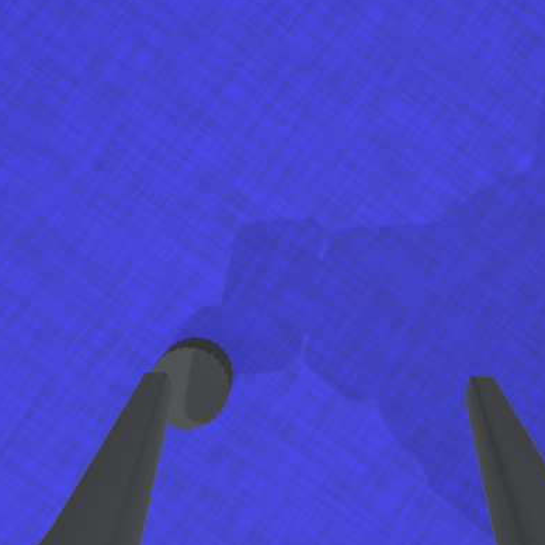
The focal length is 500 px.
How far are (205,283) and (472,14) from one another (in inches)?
5.35

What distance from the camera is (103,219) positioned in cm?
17.6

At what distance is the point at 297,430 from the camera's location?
0.594 feet

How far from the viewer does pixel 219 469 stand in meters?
0.182

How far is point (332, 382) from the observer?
7.08 inches

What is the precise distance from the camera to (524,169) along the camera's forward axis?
0.175m

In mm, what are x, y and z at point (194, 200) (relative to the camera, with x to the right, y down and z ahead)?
(-27, -25, 175)

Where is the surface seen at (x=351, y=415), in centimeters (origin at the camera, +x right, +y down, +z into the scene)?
(2.8, 5.0, 18.1)

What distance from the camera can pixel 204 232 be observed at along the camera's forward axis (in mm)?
176

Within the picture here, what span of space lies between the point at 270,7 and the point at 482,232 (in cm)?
11.0

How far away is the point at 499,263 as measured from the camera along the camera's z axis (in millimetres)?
177

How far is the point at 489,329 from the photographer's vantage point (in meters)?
0.179

